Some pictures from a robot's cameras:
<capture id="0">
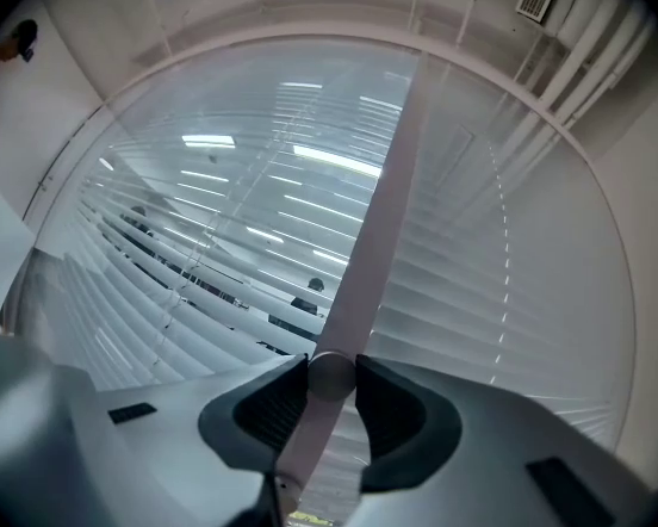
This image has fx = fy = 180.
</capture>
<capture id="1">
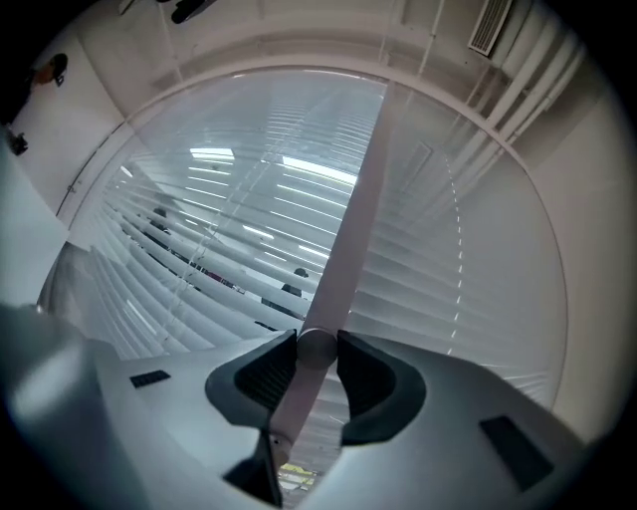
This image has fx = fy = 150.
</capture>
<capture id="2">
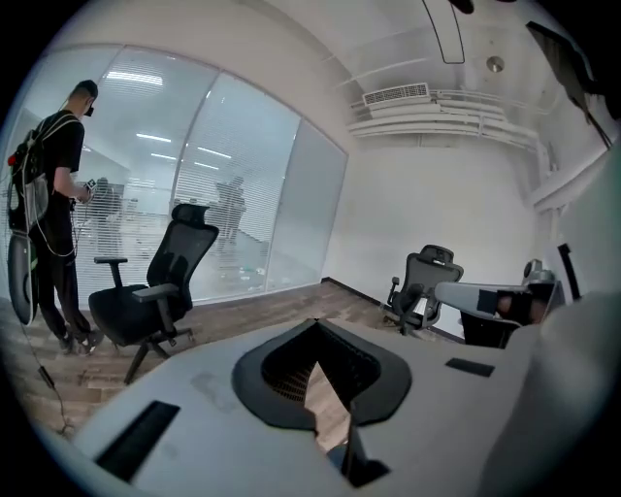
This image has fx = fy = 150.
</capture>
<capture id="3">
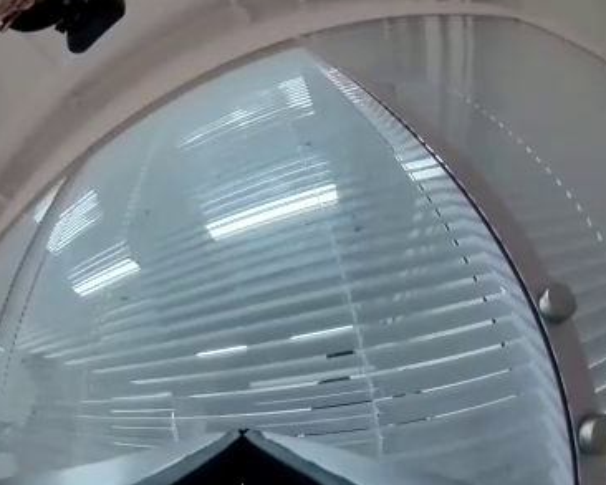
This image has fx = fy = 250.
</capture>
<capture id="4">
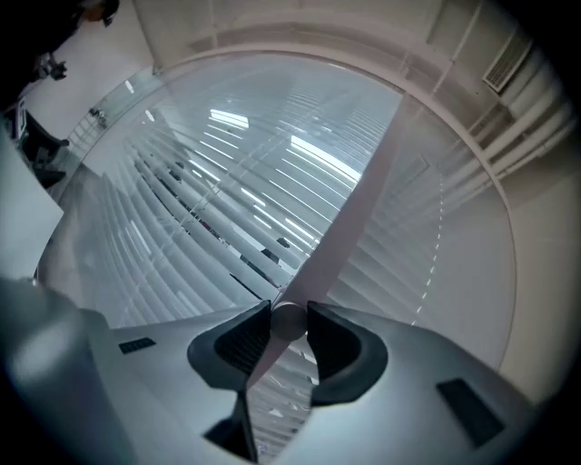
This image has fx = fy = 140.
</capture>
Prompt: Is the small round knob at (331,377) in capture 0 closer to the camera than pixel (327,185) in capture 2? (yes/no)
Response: yes

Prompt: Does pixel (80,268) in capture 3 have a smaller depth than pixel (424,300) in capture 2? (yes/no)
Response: yes

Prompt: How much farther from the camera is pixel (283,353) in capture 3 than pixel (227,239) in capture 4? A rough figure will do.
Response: 5 cm

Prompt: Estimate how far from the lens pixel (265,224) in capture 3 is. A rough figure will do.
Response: approximately 31 cm

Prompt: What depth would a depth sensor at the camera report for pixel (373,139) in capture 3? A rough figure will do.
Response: approximately 36 cm

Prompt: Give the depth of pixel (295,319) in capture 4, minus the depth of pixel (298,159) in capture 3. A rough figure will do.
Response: -27 cm

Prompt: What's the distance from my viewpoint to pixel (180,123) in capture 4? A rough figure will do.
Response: approximately 20 cm

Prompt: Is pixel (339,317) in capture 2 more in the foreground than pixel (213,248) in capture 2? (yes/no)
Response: no

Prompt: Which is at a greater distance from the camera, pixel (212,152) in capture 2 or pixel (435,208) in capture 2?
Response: pixel (435,208) in capture 2

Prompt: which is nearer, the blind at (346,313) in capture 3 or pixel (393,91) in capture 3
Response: the blind at (346,313) in capture 3

